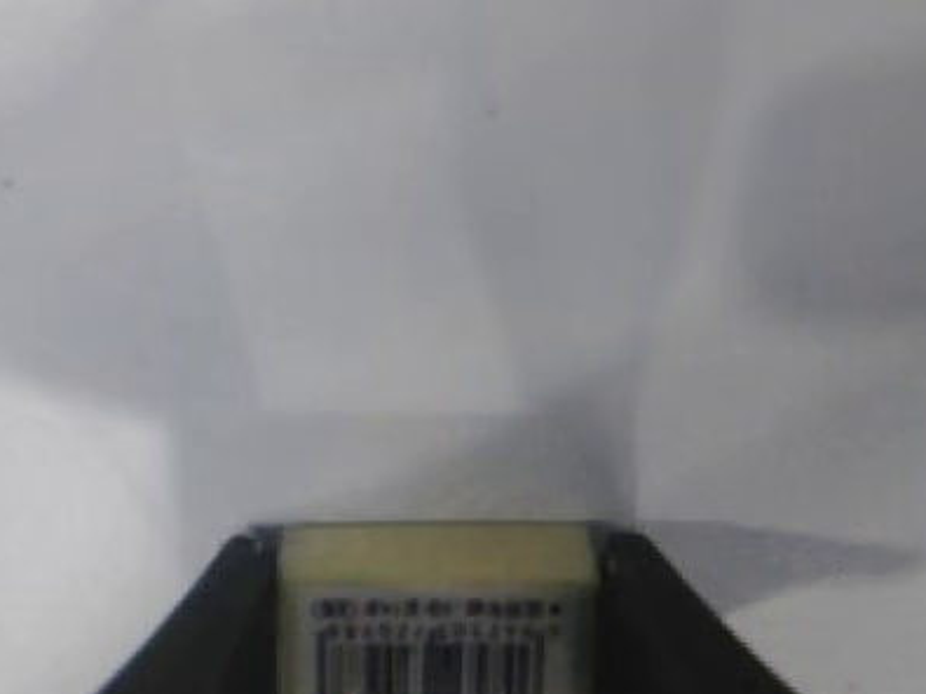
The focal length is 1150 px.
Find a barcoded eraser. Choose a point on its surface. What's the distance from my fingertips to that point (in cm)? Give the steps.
Where the fingertips would meet: at (430, 569), depth ≈ 12.1 cm
Barcoded eraser: at (432, 641), depth ≈ 11.0 cm
Ahead = object depth - fingertip depth = 11.0 - 12.1 = -1.1 cm
Right of the fingertips ≈ 0.0 cm
Down from the fingertips ≈ 0.4 cm
Straight-line distance = √(ahead² + right² + down²) = √((-1.1)² + 0.0² + 0.4²) = 1.2 cm
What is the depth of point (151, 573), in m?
0.121
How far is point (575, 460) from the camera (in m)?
0.118
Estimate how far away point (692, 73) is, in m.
0.106
